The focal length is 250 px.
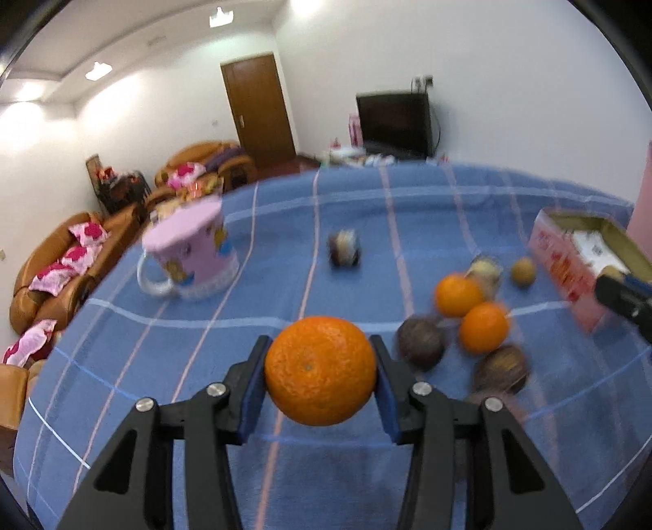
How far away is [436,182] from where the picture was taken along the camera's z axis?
0.912 ft

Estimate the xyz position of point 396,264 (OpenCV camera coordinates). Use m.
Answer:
(0.080, -0.015, 0.247)

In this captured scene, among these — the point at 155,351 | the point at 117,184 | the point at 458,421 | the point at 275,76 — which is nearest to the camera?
the point at 458,421

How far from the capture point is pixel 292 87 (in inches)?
119.94

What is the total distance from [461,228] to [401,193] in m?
0.086

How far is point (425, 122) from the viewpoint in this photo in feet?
3.880

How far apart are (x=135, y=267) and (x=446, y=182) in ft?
1.470

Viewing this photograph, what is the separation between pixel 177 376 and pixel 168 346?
0.137ft

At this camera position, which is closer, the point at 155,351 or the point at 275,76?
the point at 155,351

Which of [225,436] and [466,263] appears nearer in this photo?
[225,436]

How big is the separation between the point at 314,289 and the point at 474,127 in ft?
4.768

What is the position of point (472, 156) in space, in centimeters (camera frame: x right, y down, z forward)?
(89.9, -71.5, 112.4)

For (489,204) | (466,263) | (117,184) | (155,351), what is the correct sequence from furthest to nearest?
(117,184) → (489,204) → (466,263) → (155,351)

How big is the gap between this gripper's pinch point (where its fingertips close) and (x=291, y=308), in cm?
9.5

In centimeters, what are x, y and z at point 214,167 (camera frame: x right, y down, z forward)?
(-138.4, -148.2, 287.8)

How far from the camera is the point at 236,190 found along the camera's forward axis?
115.25 inches

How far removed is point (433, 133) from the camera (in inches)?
51.42

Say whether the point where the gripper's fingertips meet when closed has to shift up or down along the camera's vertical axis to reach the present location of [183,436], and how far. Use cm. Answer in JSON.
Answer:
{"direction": "down", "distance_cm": 1.8}

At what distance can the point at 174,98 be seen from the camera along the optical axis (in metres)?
2.640

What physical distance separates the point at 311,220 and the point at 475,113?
1.368 meters

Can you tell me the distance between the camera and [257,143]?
3650mm

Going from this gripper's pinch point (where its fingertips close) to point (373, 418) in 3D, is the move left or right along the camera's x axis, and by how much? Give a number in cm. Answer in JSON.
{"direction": "right", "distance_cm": 3.4}

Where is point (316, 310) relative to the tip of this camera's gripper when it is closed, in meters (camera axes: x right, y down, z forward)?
(-0.002, -0.008, 0.085)

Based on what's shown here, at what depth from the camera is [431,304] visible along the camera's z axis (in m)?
0.198

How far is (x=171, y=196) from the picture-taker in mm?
2603

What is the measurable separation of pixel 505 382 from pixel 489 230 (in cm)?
21.3

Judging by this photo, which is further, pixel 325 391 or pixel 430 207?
pixel 430 207
